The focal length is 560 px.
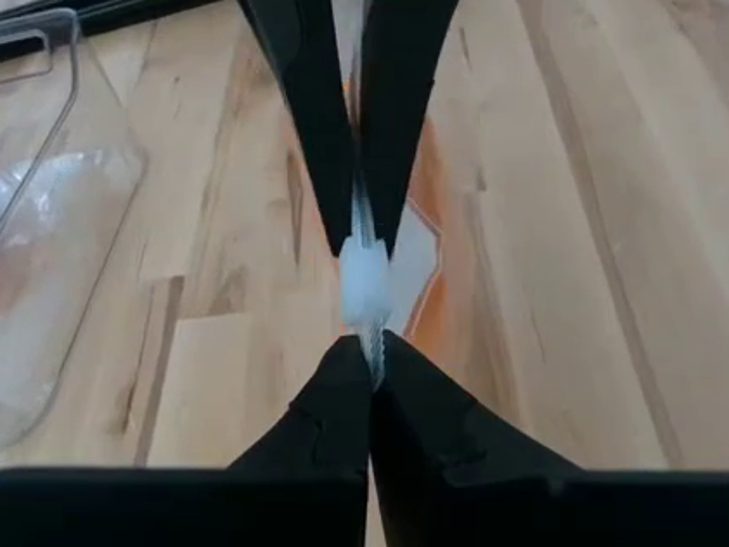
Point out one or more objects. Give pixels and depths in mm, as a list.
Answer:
- bandage (364, 281): 108 mm

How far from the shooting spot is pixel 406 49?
10.3 cm

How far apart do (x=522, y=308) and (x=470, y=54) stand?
0.684 ft

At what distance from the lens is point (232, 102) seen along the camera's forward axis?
1.406ft

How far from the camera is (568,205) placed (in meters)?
0.305

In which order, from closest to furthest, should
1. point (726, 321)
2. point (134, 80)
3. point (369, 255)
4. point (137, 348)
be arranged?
point (369, 255)
point (726, 321)
point (137, 348)
point (134, 80)

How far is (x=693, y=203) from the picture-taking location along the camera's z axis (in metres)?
0.289

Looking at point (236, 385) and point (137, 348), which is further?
point (137, 348)

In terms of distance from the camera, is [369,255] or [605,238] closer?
[369,255]

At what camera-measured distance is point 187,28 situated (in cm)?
51.3

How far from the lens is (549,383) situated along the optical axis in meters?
0.253

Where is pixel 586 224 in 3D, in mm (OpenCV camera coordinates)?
(112, -25, 296)

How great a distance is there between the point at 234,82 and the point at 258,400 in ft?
0.915

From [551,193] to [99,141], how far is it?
1.137 feet

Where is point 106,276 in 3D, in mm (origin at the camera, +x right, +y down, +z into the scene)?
(-168, 2, 351)

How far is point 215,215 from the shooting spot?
14.19 inches

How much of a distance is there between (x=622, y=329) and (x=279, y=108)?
27.5 cm

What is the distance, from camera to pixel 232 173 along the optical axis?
381mm
